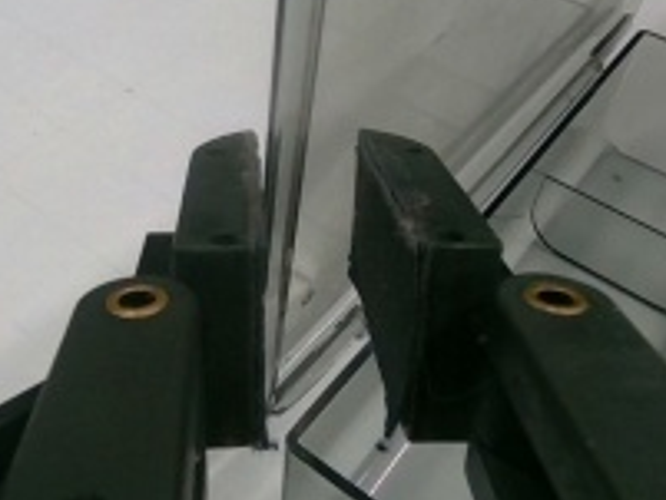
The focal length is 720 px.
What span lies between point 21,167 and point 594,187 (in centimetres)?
18.8

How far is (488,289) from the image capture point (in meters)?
0.080

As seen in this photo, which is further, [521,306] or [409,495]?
[409,495]

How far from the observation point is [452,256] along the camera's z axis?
0.258ft

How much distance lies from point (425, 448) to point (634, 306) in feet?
0.266

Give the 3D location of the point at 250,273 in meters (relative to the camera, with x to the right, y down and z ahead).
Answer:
(-0.009, 0.003, 0.080)

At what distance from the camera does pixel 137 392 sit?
59 mm

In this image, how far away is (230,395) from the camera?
3.12 inches

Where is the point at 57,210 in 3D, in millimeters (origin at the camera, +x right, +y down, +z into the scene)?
(-84, -12, 212)

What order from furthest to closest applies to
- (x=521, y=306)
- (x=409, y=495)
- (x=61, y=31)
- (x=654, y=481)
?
1. (x=61, y=31)
2. (x=409, y=495)
3. (x=521, y=306)
4. (x=654, y=481)

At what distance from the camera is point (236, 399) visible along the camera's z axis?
7.9 centimetres

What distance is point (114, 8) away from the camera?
287mm

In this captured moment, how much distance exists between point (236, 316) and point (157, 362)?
0.056 feet

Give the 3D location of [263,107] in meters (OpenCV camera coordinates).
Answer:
(-0.025, -0.051, 0.256)

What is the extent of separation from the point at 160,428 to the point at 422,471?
0.127m

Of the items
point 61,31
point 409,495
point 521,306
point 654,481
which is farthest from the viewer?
point 61,31

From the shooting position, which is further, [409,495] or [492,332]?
[409,495]

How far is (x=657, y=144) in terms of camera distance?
24.8cm

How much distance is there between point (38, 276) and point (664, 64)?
0.198 m

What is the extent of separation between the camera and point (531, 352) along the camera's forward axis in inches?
2.62

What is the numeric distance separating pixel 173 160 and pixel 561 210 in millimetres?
126

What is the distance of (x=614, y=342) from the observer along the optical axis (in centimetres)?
6.8
